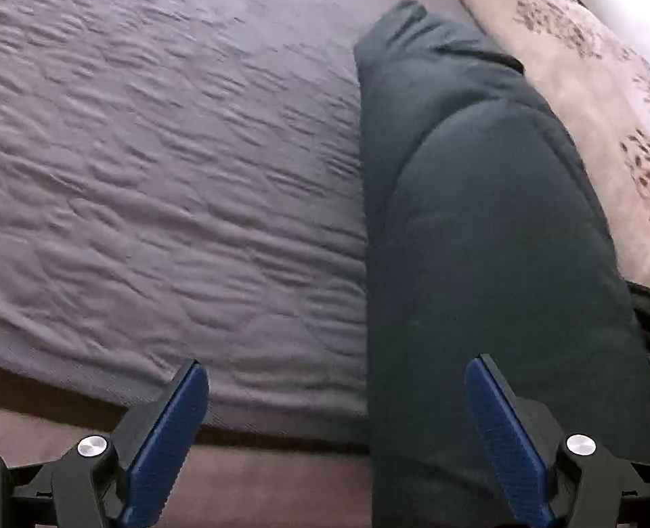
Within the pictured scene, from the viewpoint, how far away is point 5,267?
0.151 metres

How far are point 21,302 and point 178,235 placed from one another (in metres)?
0.091

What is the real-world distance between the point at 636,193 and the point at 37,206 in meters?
0.760

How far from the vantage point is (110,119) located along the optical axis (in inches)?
8.83

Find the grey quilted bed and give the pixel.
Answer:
(86, 112)

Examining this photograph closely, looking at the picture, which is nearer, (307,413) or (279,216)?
(307,413)

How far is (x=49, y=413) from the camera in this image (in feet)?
0.476

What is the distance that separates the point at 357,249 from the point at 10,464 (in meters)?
0.241

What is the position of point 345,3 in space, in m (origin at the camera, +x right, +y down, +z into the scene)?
(0.028, -0.388, 0.527)

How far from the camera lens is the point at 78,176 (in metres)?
0.194

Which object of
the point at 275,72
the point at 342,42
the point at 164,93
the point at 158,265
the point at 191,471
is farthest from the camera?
the point at 342,42

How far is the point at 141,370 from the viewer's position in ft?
0.548

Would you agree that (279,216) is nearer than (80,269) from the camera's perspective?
No

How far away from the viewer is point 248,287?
21.7 centimetres

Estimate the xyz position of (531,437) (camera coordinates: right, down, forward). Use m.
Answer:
(0.044, 0.037, 0.075)

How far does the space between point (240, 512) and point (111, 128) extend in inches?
9.07

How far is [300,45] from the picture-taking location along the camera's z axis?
15.15 inches

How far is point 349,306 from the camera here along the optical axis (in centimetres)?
24.5
